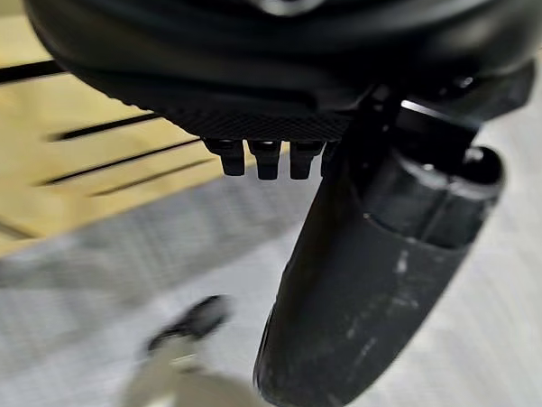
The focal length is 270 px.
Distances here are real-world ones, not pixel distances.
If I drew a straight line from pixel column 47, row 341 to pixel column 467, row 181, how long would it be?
745 millimeters

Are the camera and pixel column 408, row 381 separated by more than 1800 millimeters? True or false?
false

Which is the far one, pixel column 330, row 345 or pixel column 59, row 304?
Pixel column 59, row 304, it's more distant.

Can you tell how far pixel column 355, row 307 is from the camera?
Depth: 54 millimeters.

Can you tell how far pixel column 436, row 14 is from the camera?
Around 37 millimeters.

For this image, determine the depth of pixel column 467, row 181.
About 42 millimeters from the camera.

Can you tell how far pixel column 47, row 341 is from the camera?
It's roughly 553 millimeters from the lens.

